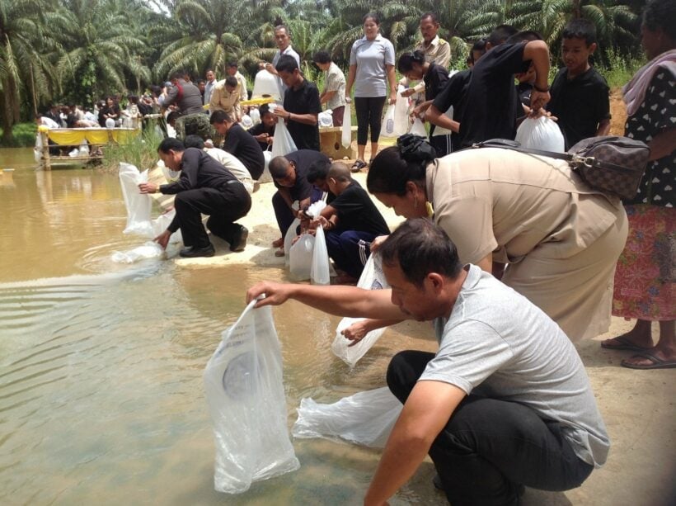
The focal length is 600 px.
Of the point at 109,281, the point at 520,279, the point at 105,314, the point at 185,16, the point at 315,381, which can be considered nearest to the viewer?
the point at 520,279

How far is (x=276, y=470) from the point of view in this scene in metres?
2.17

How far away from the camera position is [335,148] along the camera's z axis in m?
8.55

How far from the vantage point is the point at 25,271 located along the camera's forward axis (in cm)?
520

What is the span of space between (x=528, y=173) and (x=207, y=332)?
225 centimetres

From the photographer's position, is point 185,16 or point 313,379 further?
point 185,16

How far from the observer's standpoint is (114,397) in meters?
2.84

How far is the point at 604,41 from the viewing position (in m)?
20.3

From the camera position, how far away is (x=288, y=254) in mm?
5105

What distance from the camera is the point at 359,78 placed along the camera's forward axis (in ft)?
22.2

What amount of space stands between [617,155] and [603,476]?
1.14 m

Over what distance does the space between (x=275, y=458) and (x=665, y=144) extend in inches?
84.0

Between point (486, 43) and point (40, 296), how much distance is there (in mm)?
3894

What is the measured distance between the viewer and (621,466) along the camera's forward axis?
6.89 ft

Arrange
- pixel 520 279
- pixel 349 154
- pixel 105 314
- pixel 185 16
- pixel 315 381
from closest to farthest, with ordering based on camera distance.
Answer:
pixel 520 279, pixel 315 381, pixel 105 314, pixel 349 154, pixel 185 16

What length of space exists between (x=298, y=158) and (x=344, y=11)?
88.8 feet

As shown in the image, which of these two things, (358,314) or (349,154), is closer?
(358,314)

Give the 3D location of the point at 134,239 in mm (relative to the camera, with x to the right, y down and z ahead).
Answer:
(-2165, -141, 6410)

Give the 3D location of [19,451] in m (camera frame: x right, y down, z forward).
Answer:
(-1.29, 0.80, 2.44)

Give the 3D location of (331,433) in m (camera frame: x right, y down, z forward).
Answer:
(-0.03, 0.73, 2.43)

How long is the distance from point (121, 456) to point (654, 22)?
295cm

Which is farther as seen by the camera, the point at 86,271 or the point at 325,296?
the point at 86,271

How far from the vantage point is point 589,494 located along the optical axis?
1.98m
